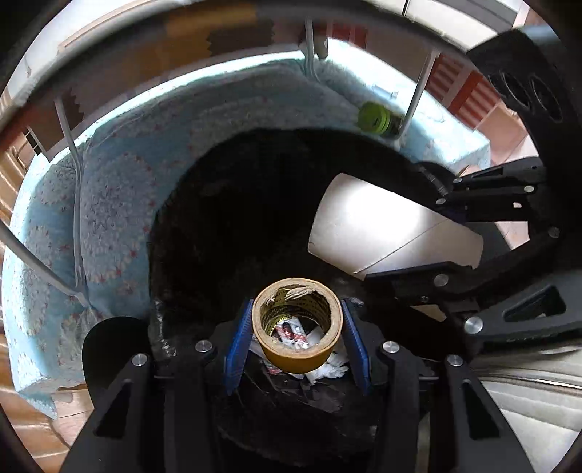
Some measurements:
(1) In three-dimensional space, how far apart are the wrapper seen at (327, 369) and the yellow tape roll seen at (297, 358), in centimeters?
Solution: The distance is about 17.2cm.
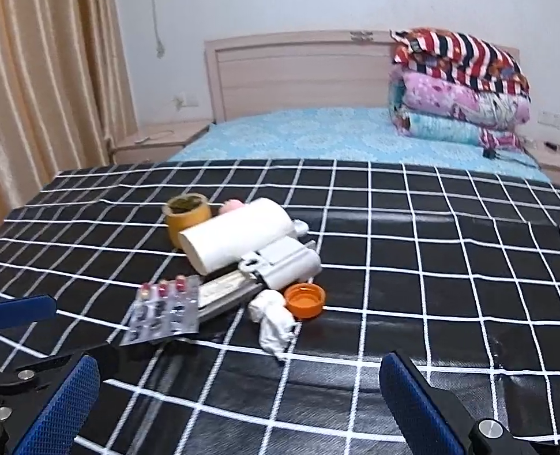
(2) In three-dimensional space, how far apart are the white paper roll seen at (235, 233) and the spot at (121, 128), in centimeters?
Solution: The distance is about 200.2cm.
